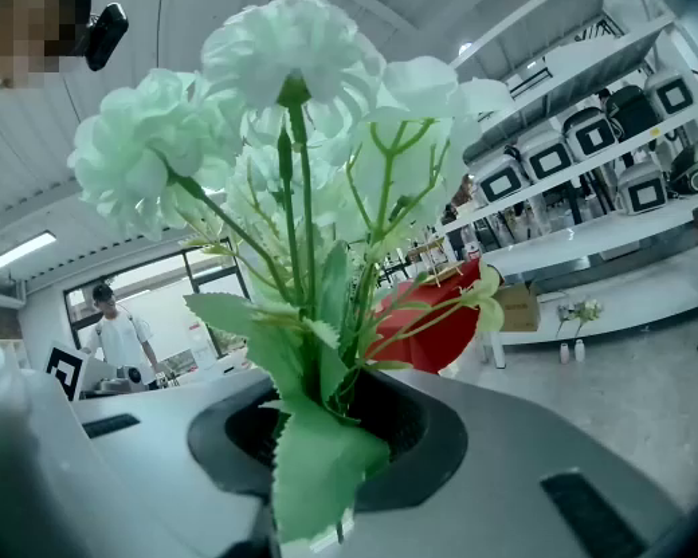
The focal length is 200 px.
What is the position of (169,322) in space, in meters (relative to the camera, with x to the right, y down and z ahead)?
(-2.988, 0.796, 2.674)

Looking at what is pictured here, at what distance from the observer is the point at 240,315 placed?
75 mm

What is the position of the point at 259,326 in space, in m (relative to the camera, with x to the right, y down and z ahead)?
(-0.036, 0.020, 0.076)

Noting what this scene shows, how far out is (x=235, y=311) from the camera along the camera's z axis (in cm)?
7.4

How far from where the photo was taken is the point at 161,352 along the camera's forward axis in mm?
2471

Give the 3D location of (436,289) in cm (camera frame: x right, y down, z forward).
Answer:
(42.3, 5.2, 94.5)

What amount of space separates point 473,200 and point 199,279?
4.296 m

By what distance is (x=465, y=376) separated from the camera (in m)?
1.291

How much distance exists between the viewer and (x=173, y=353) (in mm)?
2568

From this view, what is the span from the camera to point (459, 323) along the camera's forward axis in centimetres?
83.3

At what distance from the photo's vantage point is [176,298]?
287.7 cm

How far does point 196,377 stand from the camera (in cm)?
259.2

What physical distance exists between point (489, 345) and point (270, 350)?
5.527 feet

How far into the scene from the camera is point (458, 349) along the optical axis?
0.786m
